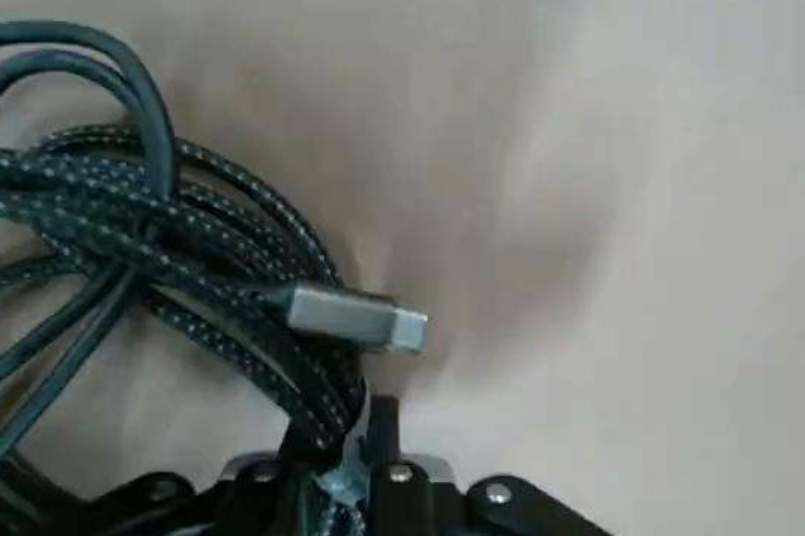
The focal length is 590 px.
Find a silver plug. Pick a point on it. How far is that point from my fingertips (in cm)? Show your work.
Where the fingertips would meet: pixel (350, 428), depth ≈ 15.6 cm
Silver plug: pixel (358, 317), depth ≈ 11.4 cm
Ahead = object depth − fingertip depth = 11.4 − 15.6 = -4.2 cm
Right of the fingertips ≈ 0.4 cm
Down from the fingertips ≈ -3.5 cm
Distance = √(ahead² + right² + down²) = √((-4.2)² + 0.4² + (-3.5)²) = 5.5 cm
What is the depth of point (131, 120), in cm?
13.9
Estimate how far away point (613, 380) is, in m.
0.15
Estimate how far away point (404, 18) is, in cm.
13.3
